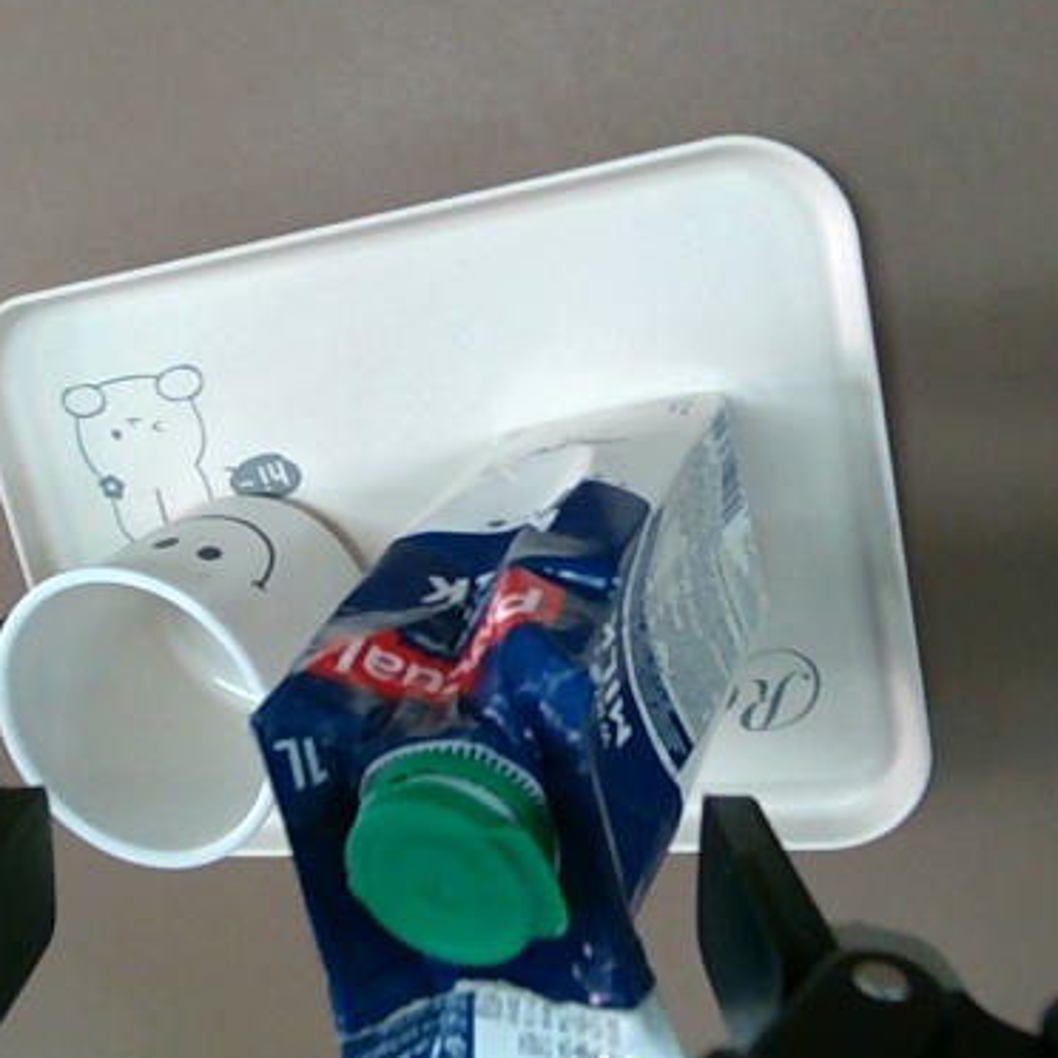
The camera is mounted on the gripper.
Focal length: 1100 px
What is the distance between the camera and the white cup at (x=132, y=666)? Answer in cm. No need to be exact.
38 centimeters
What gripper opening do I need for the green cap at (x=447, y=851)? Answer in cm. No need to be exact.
3 centimeters
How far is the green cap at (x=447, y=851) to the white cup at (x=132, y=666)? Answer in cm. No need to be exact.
25 centimeters
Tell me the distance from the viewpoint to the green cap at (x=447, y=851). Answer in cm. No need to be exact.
16 centimeters
